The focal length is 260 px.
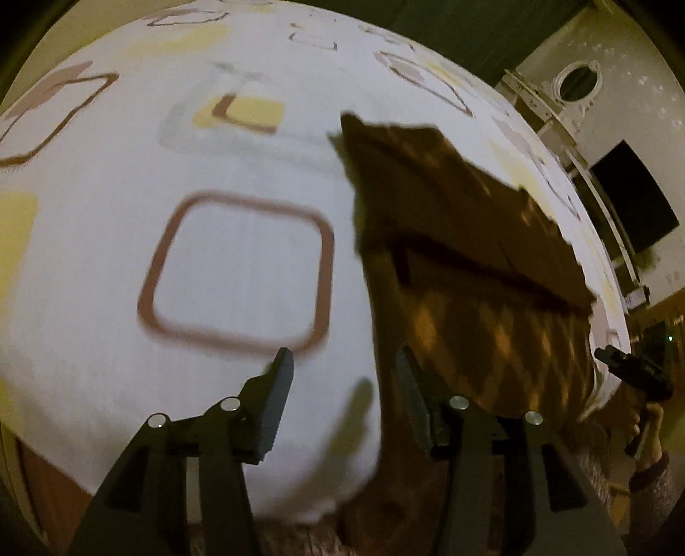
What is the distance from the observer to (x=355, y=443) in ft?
0.392

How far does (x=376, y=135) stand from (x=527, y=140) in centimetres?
86.4

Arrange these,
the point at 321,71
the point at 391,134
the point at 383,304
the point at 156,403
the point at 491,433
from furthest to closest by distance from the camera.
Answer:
the point at 321,71 → the point at 391,134 → the point at 383,304 → the point at 156,403 → the point at 491,433

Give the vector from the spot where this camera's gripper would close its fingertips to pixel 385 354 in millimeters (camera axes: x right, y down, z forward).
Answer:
(23, 2, 13)

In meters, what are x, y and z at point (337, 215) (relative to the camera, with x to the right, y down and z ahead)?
(-0.005, -0.049, 0.173)

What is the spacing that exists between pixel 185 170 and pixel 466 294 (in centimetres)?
22.2

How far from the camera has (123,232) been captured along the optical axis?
0.113 metres

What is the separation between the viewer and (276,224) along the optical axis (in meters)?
0.153

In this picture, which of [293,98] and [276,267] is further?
[293,98]

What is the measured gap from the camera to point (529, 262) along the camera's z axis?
0.220 meters

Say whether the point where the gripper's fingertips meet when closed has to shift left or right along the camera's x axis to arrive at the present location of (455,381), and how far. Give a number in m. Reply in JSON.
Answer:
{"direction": "right", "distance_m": 0.071}

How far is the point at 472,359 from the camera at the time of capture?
0.161m

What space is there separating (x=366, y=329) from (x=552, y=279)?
0.816ft

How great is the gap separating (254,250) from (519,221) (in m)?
0.302

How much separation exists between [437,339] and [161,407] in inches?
6.32

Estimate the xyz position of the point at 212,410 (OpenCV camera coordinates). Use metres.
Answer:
(-0.043, 0.040, 0.071)

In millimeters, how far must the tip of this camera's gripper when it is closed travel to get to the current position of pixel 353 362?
9

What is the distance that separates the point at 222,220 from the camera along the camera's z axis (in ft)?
0.462

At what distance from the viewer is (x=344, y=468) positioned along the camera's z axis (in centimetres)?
11.2

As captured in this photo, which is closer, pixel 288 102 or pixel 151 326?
pixel 151 326

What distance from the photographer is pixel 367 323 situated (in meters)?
0.150

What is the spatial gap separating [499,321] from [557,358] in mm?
121

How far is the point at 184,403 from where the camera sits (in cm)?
9.7

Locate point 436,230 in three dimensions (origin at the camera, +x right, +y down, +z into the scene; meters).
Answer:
(0.062, -0.039, 0.167)

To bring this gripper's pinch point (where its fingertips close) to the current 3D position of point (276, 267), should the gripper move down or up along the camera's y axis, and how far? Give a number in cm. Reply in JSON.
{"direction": "up", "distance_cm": 4.6}

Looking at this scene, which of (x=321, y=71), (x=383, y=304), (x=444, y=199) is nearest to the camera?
(x=383, y=304)

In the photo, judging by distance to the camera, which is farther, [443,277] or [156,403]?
[443,277]
